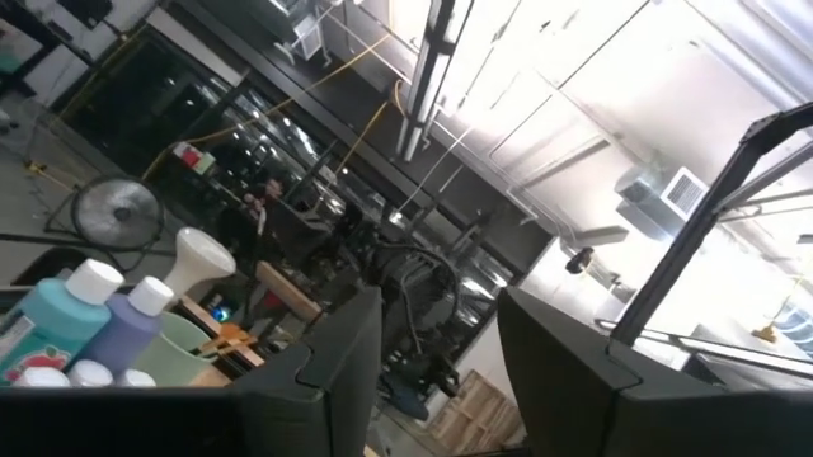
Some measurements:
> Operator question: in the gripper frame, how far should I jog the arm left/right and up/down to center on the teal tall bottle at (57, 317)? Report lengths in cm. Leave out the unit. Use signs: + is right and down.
[-24.6, 9.1]
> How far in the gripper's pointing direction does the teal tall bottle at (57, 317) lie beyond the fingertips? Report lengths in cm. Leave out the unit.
13.9
